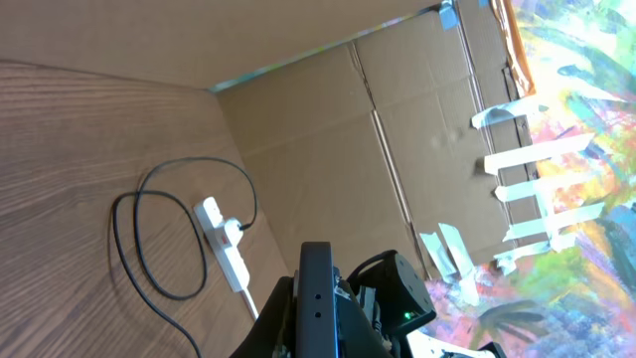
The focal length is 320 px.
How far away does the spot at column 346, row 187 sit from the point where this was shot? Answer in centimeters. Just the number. 103.4
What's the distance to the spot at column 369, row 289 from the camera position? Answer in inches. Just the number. 11.0
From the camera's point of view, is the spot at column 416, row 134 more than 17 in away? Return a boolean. True
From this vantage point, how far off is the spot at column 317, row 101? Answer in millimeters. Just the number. 979
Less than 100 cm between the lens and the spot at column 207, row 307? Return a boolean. True
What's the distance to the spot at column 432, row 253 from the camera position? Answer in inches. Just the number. 42.4
